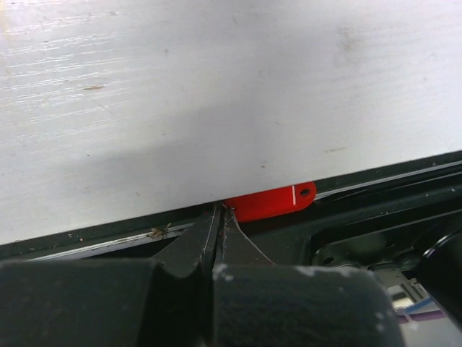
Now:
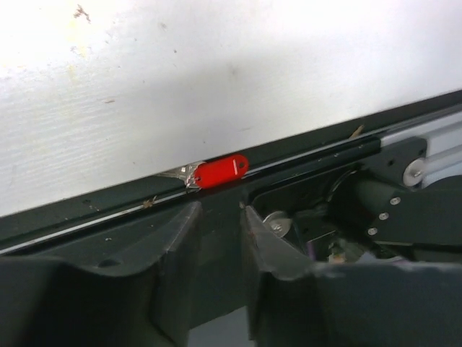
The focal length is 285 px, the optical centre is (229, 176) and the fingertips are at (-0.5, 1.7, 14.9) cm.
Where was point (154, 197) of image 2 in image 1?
[167, 225]
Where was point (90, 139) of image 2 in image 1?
[58, 154]
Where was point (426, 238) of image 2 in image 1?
out of view
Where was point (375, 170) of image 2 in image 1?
out of view
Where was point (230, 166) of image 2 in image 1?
[287, 194]
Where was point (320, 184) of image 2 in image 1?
[419, 232]
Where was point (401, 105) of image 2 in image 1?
out of view
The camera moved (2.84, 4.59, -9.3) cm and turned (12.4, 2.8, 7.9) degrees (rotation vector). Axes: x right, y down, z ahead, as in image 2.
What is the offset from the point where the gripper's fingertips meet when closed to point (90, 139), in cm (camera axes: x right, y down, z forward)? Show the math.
In image 1: (58, 154)
Lens distortion: small
Corrected for the turn = (58, 154) rotated by (-12.4, -2.8, -7.9) degrees = (38, 242)
Parallax in y = 242 − 139 = 103 px
Pixels from centre = 242 − 176 = 66 px
Depth = (focal length × move down − pixels from centre × move ahead) ÷ parallax = (285 × 4.59 − 66 × (-9.3)) ÷ 103 = (1308.15 − (-613.8)) ÷ 103 = 1921.95 ÷ 103 = 18.7 cm
Right of the camera ≈ -9.2 cm
Down from the camera ≈ -2.5 cm
Offset = (right, down, depth) − fingertips = (-9.2, -2.5, 18.7) − (-0.5, 1.7, 14.9) = (-8.7, -4.2, 3.8) cm
Between the fingers? no
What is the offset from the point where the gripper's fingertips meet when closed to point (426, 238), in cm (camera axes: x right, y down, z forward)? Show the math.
In image 1: out of view, so can't triangulate
Depth ≈ 18.0 cm
Right of the camera ≈ 12.7 cm
Down from the camera ≈ 4.0 cm
Offset = (right, down, depth) − fingertips = (12.7, 4.0, 18.0) − (-0.5, 1.7, 14.9) = (13.2, 2.3, 3.1) cm
Between the fingers? no
